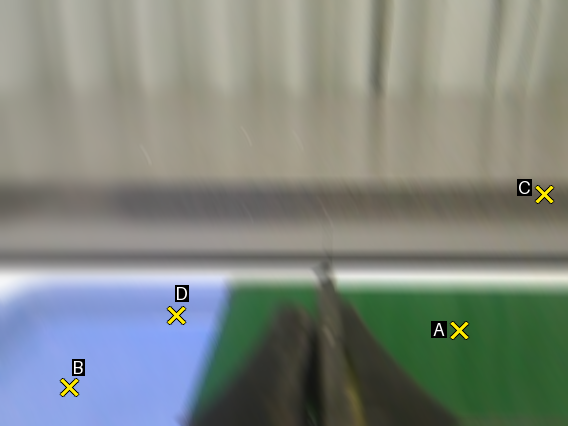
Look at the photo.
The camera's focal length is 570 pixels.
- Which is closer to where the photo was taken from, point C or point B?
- point B
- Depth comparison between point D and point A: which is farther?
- point D
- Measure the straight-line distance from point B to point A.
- 28.8 cm
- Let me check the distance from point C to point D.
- 37.9 cm
